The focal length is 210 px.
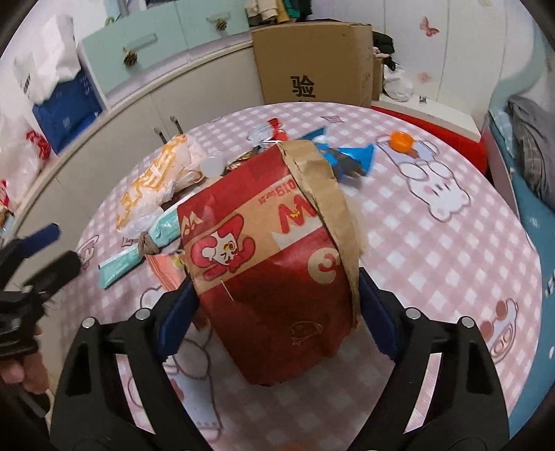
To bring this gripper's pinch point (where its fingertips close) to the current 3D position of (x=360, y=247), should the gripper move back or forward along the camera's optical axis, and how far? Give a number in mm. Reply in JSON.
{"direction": "forward", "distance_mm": 25}

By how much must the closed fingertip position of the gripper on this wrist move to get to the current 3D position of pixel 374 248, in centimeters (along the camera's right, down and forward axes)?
(7.1, -1.0, 2.2)

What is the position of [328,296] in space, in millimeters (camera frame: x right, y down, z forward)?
(22, 37, 89)

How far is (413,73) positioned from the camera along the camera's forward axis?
930mm

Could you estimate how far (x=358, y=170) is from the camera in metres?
0.161

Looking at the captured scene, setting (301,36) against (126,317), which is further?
(301,36)

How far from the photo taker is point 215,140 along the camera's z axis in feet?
0.937

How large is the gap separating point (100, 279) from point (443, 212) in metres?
0.350

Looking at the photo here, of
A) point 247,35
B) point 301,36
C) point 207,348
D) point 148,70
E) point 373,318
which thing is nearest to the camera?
point 373,318

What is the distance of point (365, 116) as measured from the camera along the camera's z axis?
272 millimetres

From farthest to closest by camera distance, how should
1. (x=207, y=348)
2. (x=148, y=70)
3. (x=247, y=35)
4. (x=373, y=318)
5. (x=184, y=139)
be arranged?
(x=247, y=35), (x=148, y=70), (x=184, y=139), (x=207, y=348), (x=373, y=318)

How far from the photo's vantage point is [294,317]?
0.088 metres

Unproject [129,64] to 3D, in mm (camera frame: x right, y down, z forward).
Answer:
(-483, -484, 431)

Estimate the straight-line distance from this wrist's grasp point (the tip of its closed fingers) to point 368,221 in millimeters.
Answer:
87

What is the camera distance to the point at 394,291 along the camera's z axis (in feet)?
0.419

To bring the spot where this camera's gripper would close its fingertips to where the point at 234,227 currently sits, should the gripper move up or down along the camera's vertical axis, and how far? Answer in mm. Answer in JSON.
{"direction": "up", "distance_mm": 30}

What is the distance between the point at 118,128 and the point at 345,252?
26.71 inches

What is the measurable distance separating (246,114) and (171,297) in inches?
12.27

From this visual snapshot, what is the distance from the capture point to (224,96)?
2.470 feet

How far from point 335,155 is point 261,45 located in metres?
0.855

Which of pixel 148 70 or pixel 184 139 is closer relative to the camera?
pixel 184 139

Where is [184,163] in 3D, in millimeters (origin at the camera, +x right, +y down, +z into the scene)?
(-99, -53, 204)

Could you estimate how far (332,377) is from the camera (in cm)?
10.1

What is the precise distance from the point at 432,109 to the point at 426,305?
4.187 feet

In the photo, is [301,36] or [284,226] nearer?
[284,226]

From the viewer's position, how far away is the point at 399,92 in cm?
92.3

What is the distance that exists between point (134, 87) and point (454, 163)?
866 millimetres
